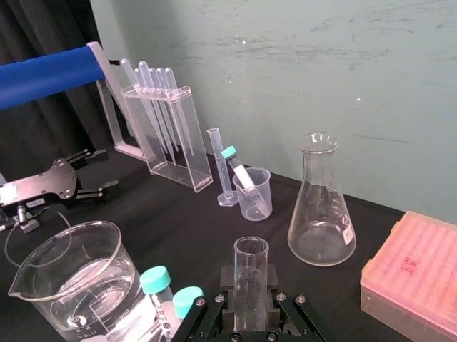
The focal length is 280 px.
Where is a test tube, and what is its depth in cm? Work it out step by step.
Pixel: (251, 249)
Endpoints: (234, 283), (266, 284)
Size in the image = √((266 - 234)² + (284 - 283)²) = 32 px
Real size ≈ 1.7 cm
Depth = focal length × real size / size in the image = 280 × 1.7 / 32 = 14.9 cm
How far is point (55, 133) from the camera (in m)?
1.014
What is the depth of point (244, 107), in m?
0.913
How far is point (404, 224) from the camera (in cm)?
30.6
